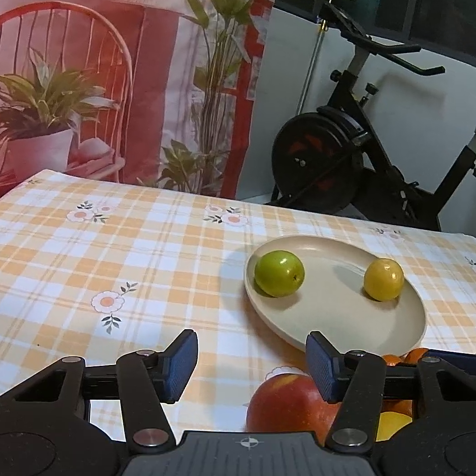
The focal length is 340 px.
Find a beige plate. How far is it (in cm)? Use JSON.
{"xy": [330, 303], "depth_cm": 34.2}
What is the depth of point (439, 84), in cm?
116.5
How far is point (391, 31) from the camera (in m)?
1.31
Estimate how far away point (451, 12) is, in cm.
105.5
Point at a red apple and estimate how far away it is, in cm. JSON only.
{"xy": [288, 401], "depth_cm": 17.8}
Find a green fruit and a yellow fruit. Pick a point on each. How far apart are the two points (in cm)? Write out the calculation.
Green fruit: pixel (278, 271), depth ~ 31.4 cm
Yellow fruit: pixel (383, 281), depth ~ 34.2 cm
Difference across the image ~ 11.7 cm
Depth difference = 34.2 - 31.4 = 2.8 cm
Straight-line distance = sqrt(difference across the image**2 + depth difference**2) = sqrt(11.7**2 + 2.8**2) = 12.0 cm
